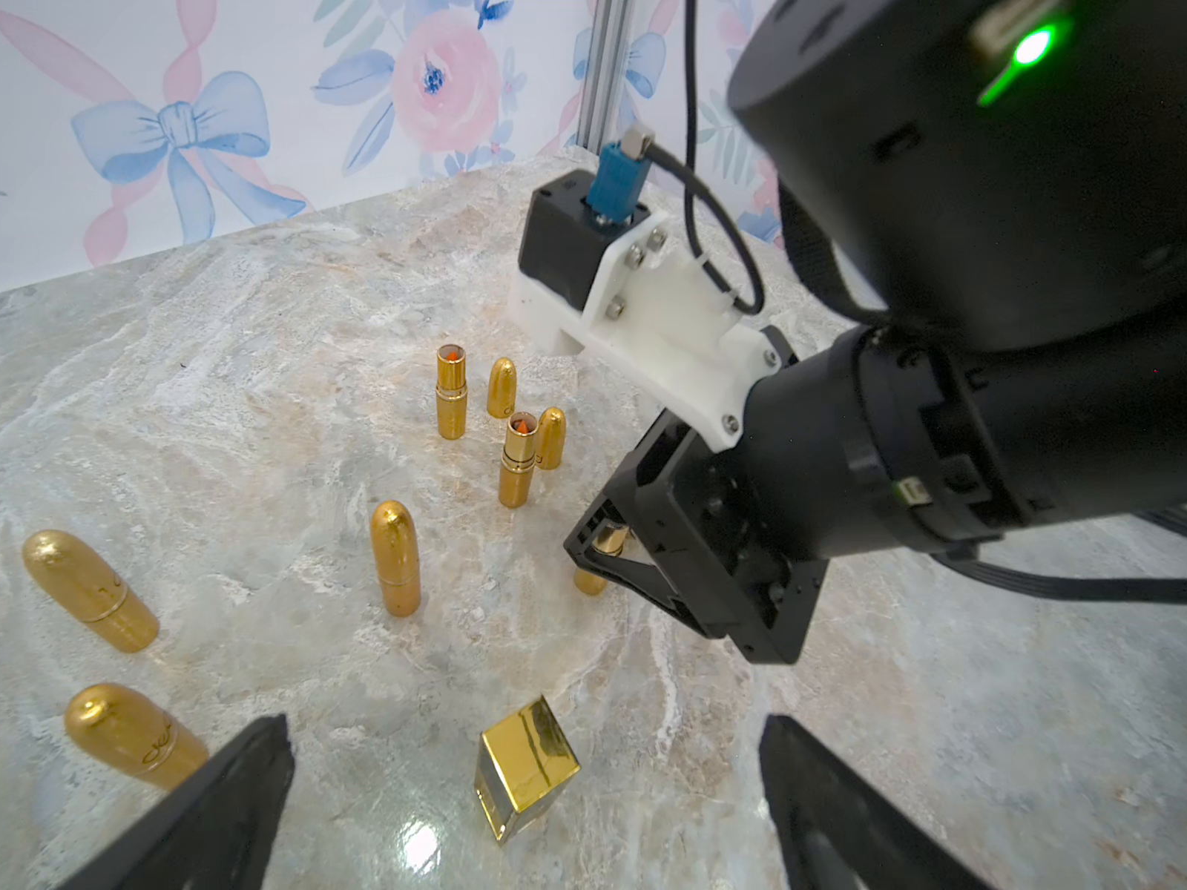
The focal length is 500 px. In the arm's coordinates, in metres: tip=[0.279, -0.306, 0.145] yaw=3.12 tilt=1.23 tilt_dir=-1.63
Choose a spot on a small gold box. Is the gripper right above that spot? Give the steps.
Small gold box: at (529, 765)
Going straight down, the gripper lands at: (501, 827)
Error right in the picture: about 0.006 m
Error up in the picture: about 0.009 m
Picture right, in the arm's axes = (cos(yaw), sin(yaw)) = (cos(3.12), sin(3.12)) = (-1.000, 0.022)
Picture up, in the arm's axes = (-sin(yaw), cos(yaw)) = (-0.022, -1.000)
Move = error right * picture right + error up * picture up = 0.006 * (-1.000, 0.022) + 0.009 * (-0.022, -1.000) = (-0.006, -0.009) m
Goal = tip + move = (0.279, -0.306) + (-0.006, -0.009) = (0.273, -0.315) m
Length of the move = sqrt((-0.006)^2 + (-0.009)^2) = 0.011 m
Lined up (within 0.02 m)? 0.011 < 0.02, so yes
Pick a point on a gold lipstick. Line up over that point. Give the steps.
Gold lipstick: at (64, 564)
Going straight down, the gripper lands at: (501, 827)
Error right in the picture: about -0.164 m
Error up in the picture: about 0.069 m
Picture right, in the arm's axes = (cos(yaw), sin(yaw)) = (cos(3.12), sin(3.12)) = (-1.000, 0.022)
Picture up, in the arm's axes = (-sin(yaw), cos(yaw)) = (-0.022, -1.000)
Move = error right * picture right + error up * picture up = -0.164 * (-1.000, 0.022) + 0.069 * (-0.022, -1.000) = (0.162, -0.073) m
Goal = tip + move = (0.279, -0.306) + (0.162, -0.073) = (0.441, -0.379) m
Length of the move = sqrt(0.162^2 + (-0.073)^2) = 0.178 m
Lined up before the move (within 0.02 m)? 0.178 >= 0.02, so no
